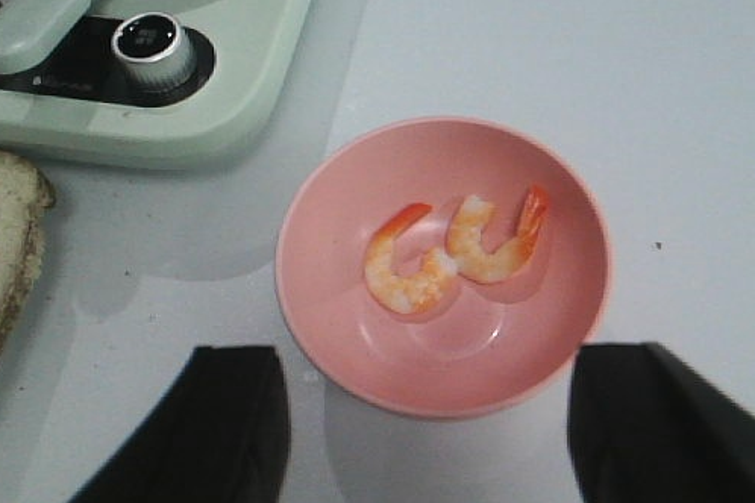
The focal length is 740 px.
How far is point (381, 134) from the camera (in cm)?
32.9
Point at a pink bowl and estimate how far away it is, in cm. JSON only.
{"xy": [470, 356], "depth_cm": 32.7}
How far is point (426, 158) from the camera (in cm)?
34.2
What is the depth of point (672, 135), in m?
0.395
